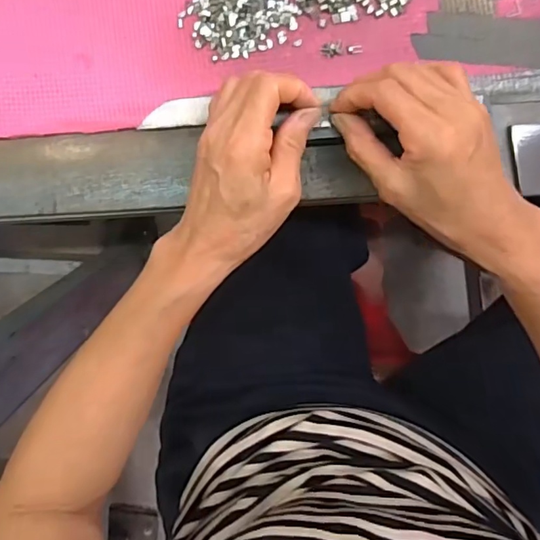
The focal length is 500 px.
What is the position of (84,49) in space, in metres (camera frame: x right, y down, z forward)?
(-0.137, -0.164, 0.332)

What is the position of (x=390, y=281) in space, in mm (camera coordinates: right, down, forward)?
(235, 7, 1082)

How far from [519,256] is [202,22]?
0.251m

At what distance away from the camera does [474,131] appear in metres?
0.276

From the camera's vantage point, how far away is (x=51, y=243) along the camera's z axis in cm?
112.3

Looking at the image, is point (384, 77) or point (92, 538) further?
point (92, 538)

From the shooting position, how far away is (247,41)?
336mm

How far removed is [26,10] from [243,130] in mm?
205

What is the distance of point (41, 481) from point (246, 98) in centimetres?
26.7

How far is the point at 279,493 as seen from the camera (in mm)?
394

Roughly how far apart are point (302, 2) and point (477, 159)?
0.537 ft

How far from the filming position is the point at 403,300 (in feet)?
3.575

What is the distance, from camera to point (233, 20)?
0.331 meters

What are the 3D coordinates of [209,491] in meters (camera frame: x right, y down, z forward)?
(-0.054, 0.174, 0.454)

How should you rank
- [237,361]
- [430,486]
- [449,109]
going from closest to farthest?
[449,109]
[430,486]
[237,361]

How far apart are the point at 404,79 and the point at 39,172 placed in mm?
260

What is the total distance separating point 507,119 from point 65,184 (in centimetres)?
32.1

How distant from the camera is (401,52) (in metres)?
0.344

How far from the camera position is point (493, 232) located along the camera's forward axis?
301 millimetres

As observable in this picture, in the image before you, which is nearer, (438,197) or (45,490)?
(438,197)

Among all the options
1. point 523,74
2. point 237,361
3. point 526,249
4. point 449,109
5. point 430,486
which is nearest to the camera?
point 449,109

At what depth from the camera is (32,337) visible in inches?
25.17

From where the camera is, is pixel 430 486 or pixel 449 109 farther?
pixel 430 486
